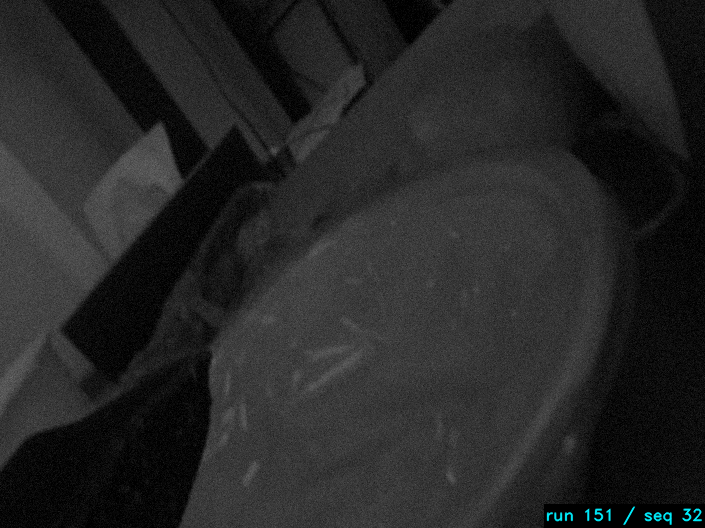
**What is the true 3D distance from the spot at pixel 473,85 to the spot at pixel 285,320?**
About 12 cm, straight-line.

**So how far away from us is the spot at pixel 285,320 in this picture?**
Around 28 cm.

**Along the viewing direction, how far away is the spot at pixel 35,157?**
That's 85 cm.

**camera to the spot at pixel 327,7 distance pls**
Around 180 cm.

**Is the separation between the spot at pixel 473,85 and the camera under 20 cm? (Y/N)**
N

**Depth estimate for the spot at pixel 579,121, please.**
Roughly 31 cm from the viewpoint.

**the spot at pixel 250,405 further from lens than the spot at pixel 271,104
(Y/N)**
N

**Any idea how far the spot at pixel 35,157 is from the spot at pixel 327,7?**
They're about 107 cm apart.

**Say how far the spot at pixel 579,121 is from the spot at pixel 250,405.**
Around 18 cm, point to point.

